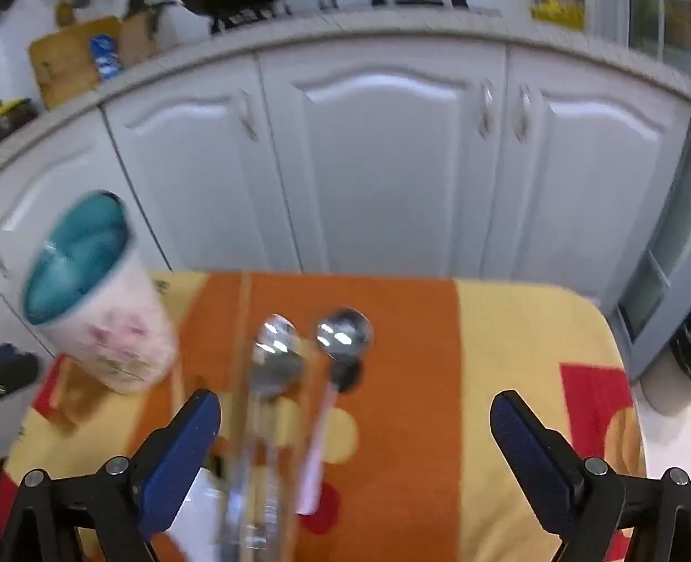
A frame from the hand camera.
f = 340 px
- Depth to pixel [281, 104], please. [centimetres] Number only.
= 58
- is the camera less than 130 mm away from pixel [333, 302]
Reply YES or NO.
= NO
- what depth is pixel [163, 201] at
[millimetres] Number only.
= 790
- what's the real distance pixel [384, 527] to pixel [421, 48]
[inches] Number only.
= 24
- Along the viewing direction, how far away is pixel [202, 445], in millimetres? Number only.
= 90
